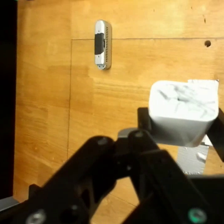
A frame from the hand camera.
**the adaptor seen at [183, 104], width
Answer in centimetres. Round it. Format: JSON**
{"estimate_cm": 4}

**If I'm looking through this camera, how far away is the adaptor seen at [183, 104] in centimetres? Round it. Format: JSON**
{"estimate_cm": 15}

